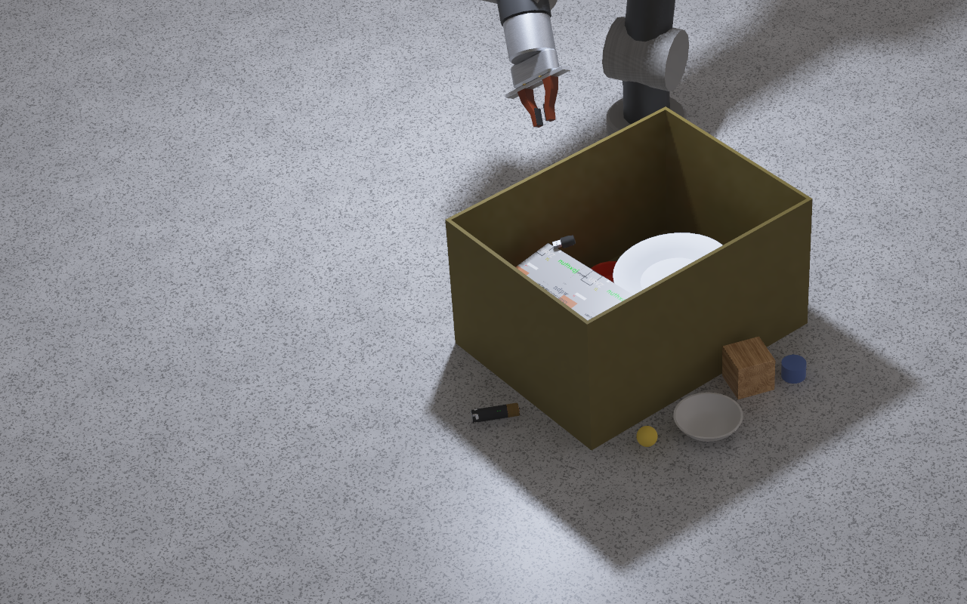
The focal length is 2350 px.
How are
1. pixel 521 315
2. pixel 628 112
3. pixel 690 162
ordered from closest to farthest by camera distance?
pixel 521 315
pixel 690 162
pixel 628 112

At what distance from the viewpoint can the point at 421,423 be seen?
3.213m

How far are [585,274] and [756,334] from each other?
25.5 centimetres

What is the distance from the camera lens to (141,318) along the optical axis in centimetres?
342.3

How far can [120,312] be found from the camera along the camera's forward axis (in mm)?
3436

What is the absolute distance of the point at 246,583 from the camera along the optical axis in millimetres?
2994

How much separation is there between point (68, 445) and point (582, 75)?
112.1 cm

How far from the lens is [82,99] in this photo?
3.878 meters

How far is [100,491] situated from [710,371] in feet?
2.773

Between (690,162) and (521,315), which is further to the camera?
(690,162)

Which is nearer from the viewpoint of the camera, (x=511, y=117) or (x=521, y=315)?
(x=521, y=315)

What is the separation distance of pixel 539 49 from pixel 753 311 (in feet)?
1.565

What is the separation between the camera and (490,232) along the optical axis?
3.266 meters

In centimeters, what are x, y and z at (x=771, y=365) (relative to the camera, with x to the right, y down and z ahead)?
(39.2, 8.7, 319.7)

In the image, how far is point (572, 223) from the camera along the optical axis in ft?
11.052

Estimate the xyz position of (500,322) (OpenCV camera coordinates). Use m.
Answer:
(0.023, 0.028, 3.204)

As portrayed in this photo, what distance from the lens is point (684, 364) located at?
125.67 inches
